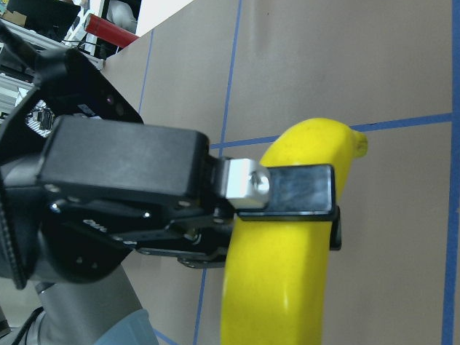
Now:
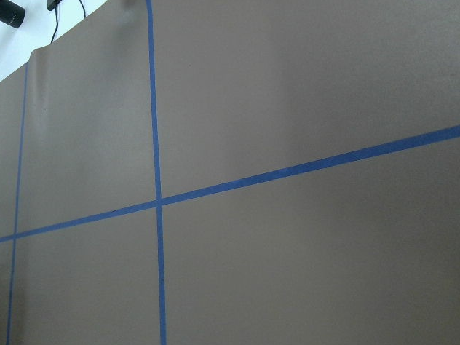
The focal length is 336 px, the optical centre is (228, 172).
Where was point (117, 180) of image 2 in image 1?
[381, 89]
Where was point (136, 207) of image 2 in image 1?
[413, 121]
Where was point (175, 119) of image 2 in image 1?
out of view
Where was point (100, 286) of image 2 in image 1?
[344, 206]
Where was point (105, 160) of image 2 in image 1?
[361, 65]
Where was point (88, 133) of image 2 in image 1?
[335, 35]
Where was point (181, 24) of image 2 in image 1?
out of view
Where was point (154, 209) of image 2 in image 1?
[448, 124]
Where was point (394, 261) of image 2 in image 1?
out of view
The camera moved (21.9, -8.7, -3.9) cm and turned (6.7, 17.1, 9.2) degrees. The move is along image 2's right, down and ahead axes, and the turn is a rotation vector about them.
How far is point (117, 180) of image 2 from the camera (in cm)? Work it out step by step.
Same point in image 1: (381, 89)
Lens distortion: small
With the camera's turn undone = (381, 89) rotated by (-6.7, -17.1, -9.2) degrees = (259, 121)
Parallax in x = 259 - 117 = 142 px
Pixels from centre = 259 - 228 = 31 px
Depth = (focal length · move right - pixels from centre · move ahead) / parallax = (336 · 21.9 - 31 · (-3.9)) / 142 = (7358.4 - (-120.9)) / 142 = 7479.3 / 142 = 52.7 cm
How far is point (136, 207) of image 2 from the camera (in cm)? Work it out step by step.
Same point in image 1: (413, 121)
Lens distortion: small
With the camera's turn undone = (413, 121) rotated by (-6.7, -17.1, -9.2) degrees = (291, 146)
Parallax in x = 291 - 136 = 155 px
Pixels from centre = 291 - 228 = 63 px
Depth = (focal length · move right - pixels from centre · move ahead) / parallax = (336 · 21.9 - 63 · (-3.9)) / 155 = (7358.4 - (-245.7)) / 155 = 7604.1 / 155 = 49.1 cm
